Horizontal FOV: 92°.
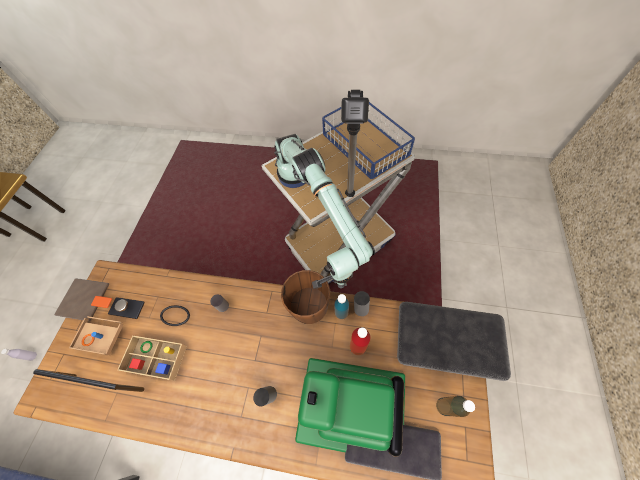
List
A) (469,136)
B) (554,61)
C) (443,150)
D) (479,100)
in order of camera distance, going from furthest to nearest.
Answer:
(443,150), (469,136), (479,100), (554,61)

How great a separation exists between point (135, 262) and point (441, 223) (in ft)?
8.382

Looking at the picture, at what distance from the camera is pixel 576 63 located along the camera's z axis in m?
2.112

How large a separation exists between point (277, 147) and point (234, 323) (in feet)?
2.791

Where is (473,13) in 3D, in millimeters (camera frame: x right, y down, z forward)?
(978, -1444, 1956)

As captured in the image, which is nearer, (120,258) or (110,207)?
(120,258)

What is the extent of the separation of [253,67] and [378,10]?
3.483ft

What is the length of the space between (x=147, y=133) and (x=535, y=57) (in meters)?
3.540

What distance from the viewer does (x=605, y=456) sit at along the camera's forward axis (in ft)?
5.792

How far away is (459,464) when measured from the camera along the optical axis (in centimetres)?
116.0

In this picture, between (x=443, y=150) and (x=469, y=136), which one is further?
(x=443, y=150)

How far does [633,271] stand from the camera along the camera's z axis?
181.2 cm

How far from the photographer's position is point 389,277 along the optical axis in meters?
2.345

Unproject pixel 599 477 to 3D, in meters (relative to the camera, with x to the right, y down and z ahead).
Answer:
(1.569, 1.333, 1.722)

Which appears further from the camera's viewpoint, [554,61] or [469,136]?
[469,136]

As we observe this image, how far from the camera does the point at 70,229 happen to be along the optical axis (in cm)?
273.6

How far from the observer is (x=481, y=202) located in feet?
8.676

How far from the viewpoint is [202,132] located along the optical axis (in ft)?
10.672

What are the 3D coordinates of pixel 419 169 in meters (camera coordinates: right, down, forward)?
(0.921, -0.652, 2.839)

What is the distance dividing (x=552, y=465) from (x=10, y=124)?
5.066 m

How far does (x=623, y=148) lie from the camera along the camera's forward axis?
198.6 cm

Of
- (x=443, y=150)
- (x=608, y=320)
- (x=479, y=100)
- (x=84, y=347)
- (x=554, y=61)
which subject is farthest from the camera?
(x=443, y=150)

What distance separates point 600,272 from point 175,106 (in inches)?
148.11
